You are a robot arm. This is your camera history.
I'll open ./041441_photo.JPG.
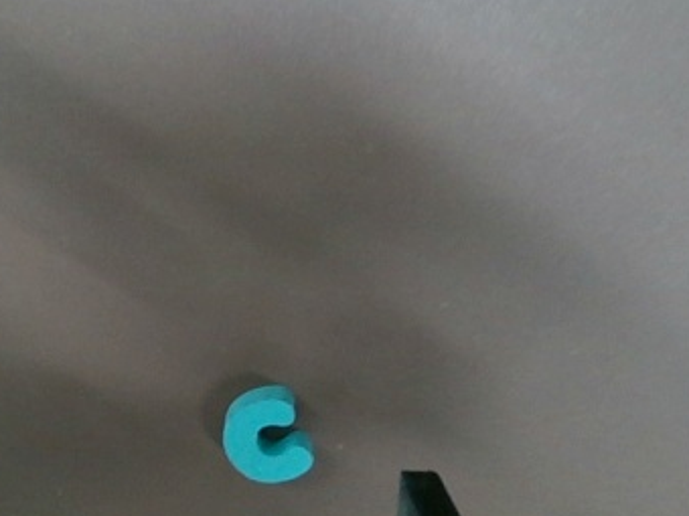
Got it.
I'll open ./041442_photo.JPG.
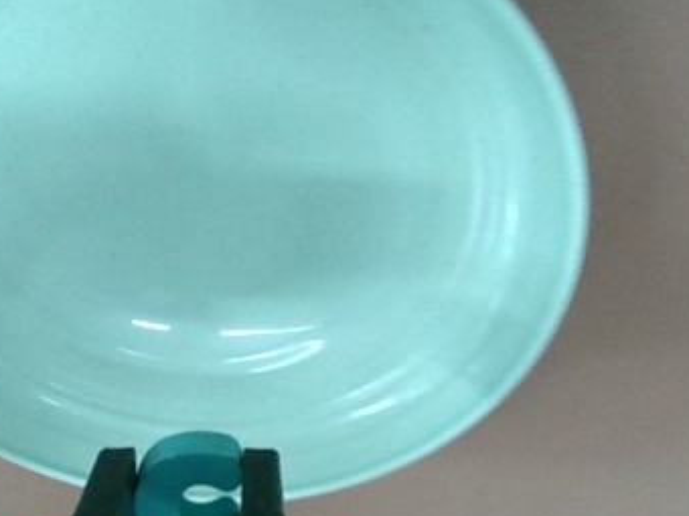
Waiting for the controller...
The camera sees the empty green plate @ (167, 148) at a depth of 200 millimetres.
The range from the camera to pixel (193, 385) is 251 millimetres.
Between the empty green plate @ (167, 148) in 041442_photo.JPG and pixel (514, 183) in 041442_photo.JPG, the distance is 87 millimetres.
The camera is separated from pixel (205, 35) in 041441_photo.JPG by 182 millimetres.
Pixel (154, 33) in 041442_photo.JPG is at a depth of 179 millimetres.
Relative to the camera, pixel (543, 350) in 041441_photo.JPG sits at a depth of 212 millimetres.
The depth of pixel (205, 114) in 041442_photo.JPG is 194 millimetres.
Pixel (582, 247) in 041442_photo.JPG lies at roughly 189 millimetres from the camera.
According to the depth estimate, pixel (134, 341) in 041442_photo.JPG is 241 millimetres from the camera.
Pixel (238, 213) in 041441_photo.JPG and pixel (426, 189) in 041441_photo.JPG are 47 millimetres apart.
